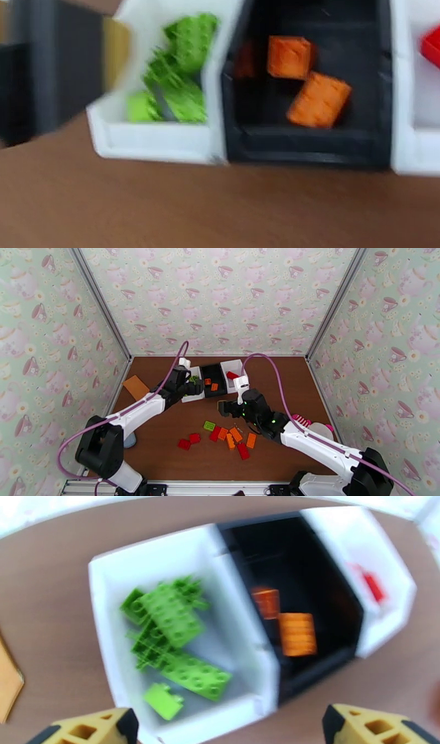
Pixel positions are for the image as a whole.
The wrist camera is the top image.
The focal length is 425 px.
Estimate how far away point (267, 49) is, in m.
0.357
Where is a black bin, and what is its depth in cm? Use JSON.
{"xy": [305, 145], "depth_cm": 29.0}
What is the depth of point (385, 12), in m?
0.280
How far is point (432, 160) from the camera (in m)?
0.263
